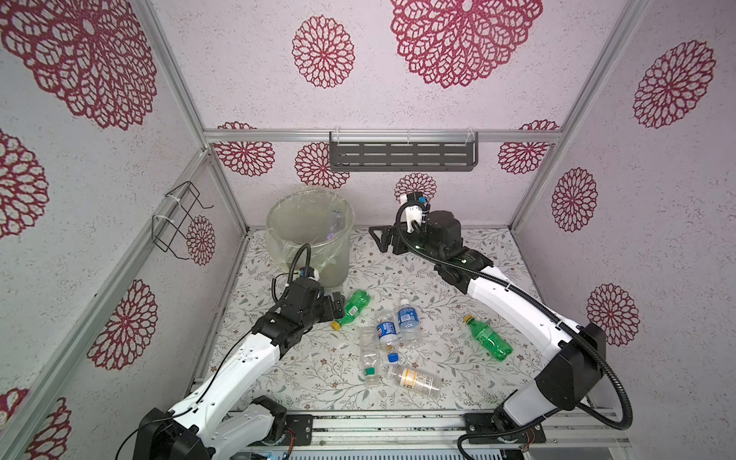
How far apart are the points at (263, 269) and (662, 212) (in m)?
1.175
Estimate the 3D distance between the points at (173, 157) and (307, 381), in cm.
76.3
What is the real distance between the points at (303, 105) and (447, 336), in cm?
86.0
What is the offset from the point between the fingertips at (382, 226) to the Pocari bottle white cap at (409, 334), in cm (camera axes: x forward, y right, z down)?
17.8, 9.7, 33.5
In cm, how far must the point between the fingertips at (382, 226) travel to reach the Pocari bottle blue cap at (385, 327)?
32.4
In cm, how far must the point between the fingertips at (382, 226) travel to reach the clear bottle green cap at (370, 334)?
34.6
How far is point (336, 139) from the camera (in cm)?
94.5
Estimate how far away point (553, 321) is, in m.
0.462
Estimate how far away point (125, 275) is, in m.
0.625
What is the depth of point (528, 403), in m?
0.577
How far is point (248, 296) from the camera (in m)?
1.021
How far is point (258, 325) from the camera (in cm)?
55.9
